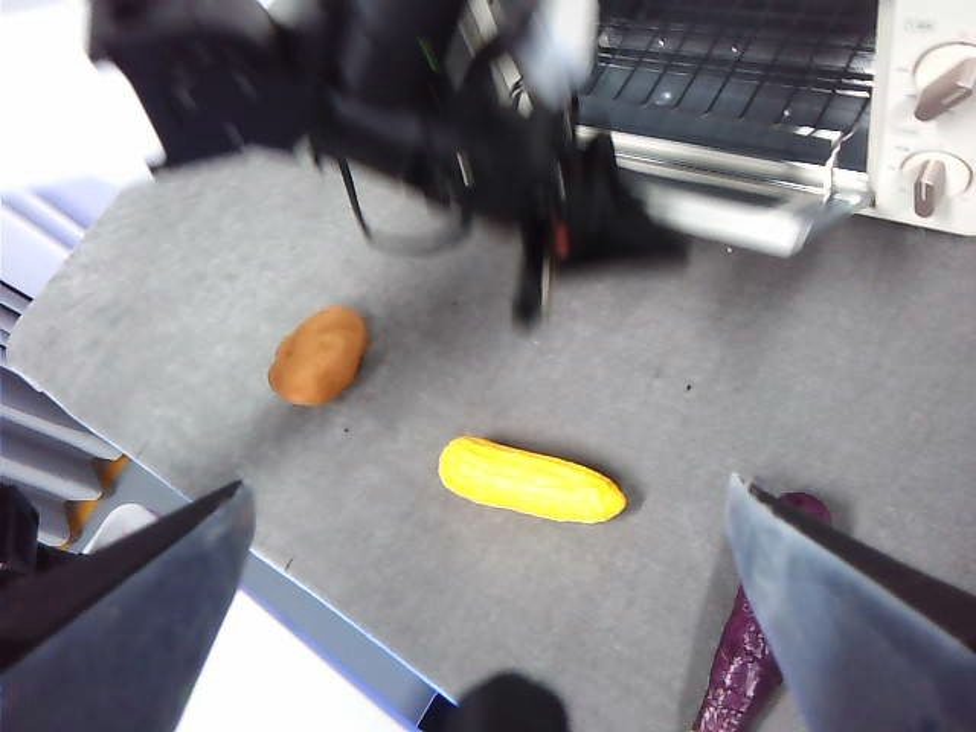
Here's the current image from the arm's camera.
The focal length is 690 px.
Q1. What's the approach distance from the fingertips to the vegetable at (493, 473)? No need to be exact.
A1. Approx. 11 inches.

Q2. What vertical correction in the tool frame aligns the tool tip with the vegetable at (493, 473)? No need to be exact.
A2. Down 6 inches.

